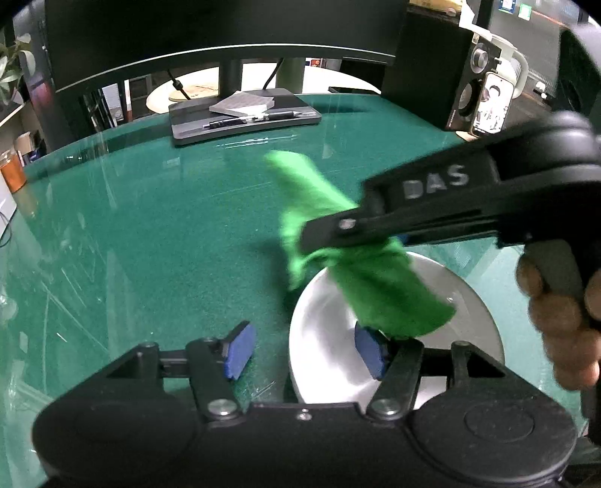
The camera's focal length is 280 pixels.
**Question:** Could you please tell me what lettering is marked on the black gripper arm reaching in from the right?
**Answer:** The letters "DAS" are marked on it in a light colour.

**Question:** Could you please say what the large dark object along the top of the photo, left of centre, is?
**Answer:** It is a wide computer monitor with a black screen.

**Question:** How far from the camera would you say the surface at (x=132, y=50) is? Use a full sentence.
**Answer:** The depth of the surface at (x=132, y=50) is 0.216m.

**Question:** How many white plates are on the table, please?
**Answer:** One plate.

